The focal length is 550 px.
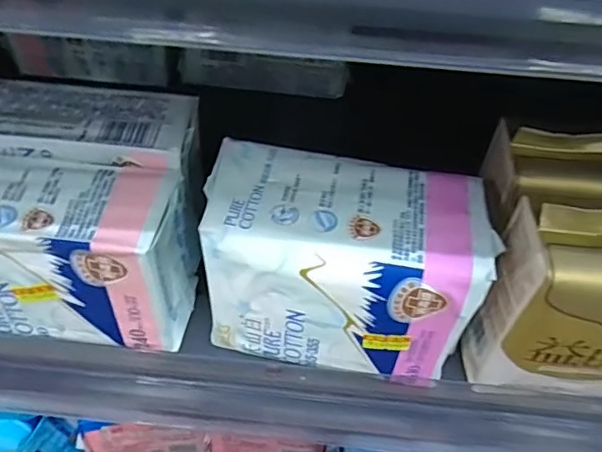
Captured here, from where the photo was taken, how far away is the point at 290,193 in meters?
0.248

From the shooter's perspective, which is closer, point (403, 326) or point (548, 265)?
point (548, 265)

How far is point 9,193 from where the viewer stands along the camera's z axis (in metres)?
0.244

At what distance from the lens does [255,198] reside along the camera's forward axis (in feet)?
0.801

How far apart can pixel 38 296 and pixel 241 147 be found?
120 mm

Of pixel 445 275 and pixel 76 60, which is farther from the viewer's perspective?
pixel 76 60

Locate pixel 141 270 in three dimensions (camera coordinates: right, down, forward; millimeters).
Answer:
(-69, 19, 237)

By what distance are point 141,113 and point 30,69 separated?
8.44 inches

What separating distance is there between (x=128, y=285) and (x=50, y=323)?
5.9 centimetres

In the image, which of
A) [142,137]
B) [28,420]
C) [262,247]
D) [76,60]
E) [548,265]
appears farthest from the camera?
[76,60]

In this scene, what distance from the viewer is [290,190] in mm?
250

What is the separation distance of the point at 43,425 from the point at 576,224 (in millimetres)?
384

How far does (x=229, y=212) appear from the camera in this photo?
0.235 meters

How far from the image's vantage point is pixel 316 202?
9.61 inches

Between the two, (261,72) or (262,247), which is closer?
(262,247)

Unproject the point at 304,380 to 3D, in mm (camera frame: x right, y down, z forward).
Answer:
(2, 82, 289)

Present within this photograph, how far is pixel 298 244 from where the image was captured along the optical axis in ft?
0.752

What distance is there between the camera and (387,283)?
226mm

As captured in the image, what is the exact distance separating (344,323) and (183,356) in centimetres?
9.8

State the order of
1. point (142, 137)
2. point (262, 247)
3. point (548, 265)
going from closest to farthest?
point (548, 265), point (262, 247), point (142, 137)

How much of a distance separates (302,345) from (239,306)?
0.038 metres

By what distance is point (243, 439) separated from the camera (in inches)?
17.75

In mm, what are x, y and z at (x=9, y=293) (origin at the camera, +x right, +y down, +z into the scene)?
(-138, 32, 259)
